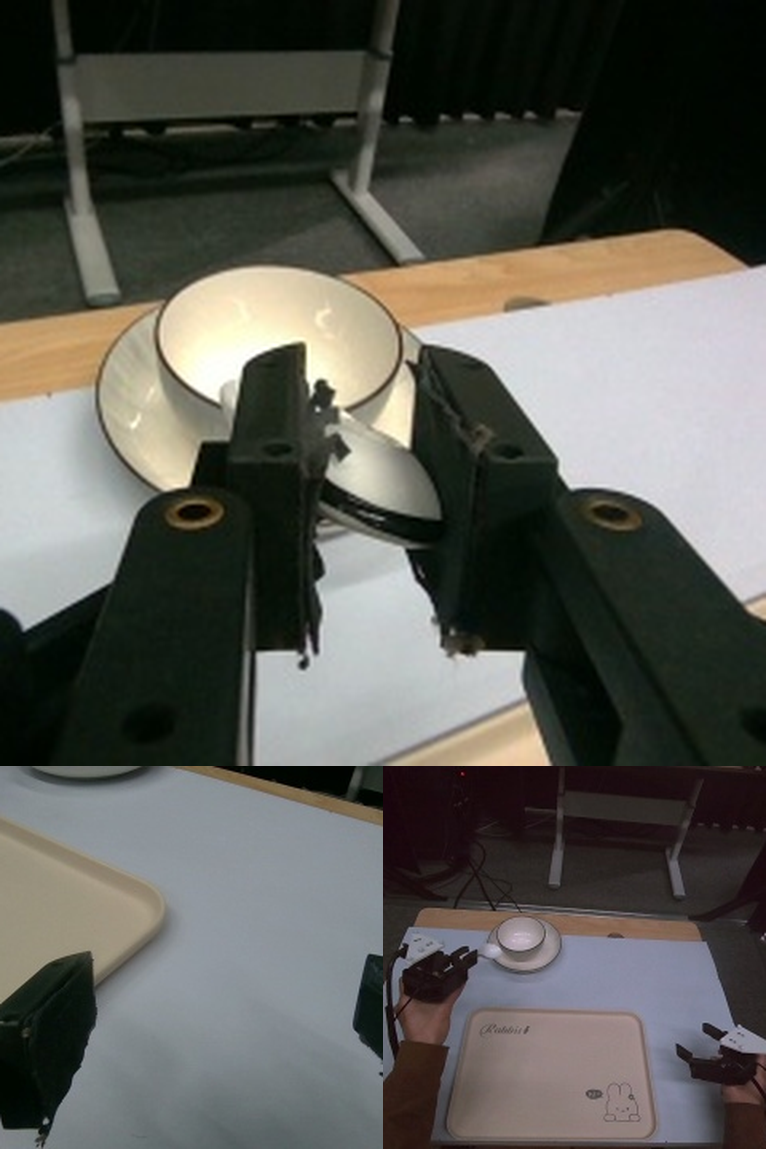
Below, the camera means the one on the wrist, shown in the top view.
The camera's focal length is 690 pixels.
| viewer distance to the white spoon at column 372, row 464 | 9.7 cm |
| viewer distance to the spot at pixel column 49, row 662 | 6.2 cm |
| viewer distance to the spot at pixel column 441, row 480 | 9.3 cm |
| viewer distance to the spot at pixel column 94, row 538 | 29.7 cm |
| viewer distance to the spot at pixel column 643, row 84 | 144.3 cm |
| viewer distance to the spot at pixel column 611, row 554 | 7.0 cm |
